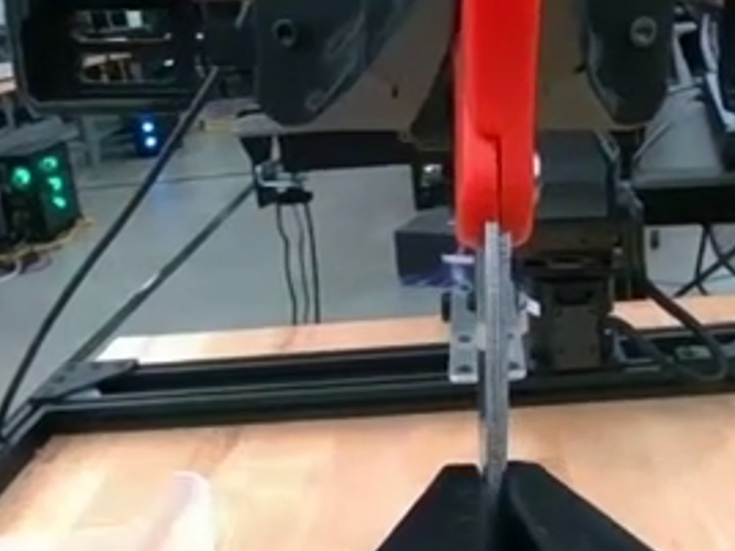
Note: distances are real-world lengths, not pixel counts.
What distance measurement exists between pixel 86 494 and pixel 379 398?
193mm

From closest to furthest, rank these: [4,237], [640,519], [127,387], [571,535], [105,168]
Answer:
[571,535] < [640,519] < [127,387] < [4,237] < [105,168]

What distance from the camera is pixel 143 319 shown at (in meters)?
3.252

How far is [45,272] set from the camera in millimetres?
4155

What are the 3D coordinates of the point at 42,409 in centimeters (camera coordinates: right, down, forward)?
(-22.4, 9.4, 61.7)

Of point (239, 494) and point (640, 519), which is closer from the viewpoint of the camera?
point (640, 519)

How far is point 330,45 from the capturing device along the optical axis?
0.548ft

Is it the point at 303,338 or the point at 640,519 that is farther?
the point at 303,338

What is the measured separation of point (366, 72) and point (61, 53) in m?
0.082

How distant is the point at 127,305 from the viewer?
3310mm

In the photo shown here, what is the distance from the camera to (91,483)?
1.794 feet

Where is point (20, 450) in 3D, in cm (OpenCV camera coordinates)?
(-22.4, 11.4, 57.4)

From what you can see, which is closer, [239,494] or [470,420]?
[239,494]

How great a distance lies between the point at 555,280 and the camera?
574 mm

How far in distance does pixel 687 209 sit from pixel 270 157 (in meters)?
0.453

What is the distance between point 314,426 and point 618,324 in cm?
21.4

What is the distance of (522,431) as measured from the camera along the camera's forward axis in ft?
1.781

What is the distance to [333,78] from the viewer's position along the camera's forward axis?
0.166 metres

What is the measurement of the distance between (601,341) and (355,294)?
2.524 meters

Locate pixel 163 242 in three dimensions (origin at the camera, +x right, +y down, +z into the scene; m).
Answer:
(-0.934, -0.145, 4.139)

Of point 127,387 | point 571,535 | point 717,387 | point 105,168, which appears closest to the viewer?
point 571,535

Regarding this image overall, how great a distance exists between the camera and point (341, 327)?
2.421 ft
